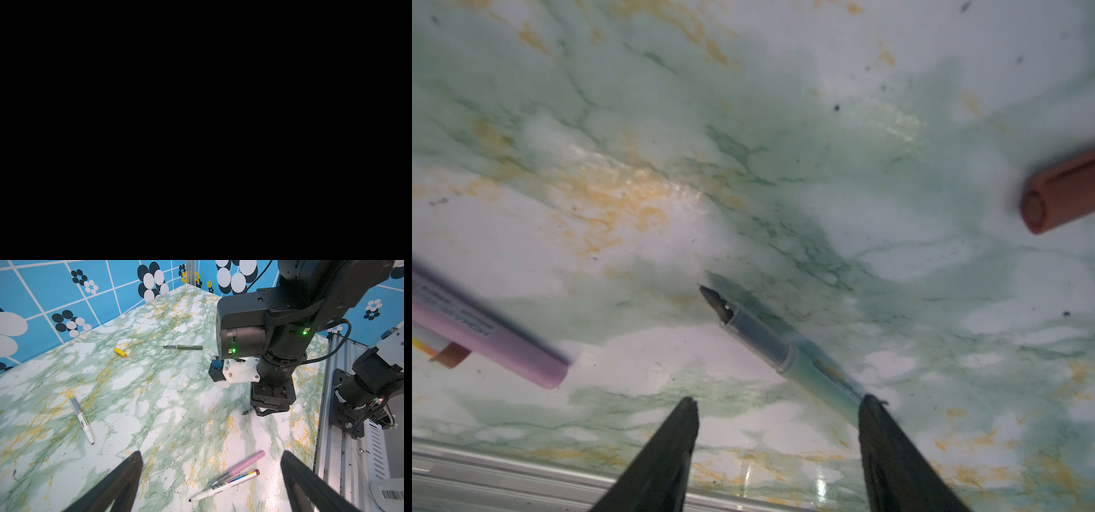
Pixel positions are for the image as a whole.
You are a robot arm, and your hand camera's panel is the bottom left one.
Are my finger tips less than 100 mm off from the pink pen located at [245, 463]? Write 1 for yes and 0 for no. 0
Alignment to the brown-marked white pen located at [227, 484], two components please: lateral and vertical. right by 30 mm; down by 179 mm
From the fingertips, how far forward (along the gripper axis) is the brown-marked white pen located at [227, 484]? 79 mm
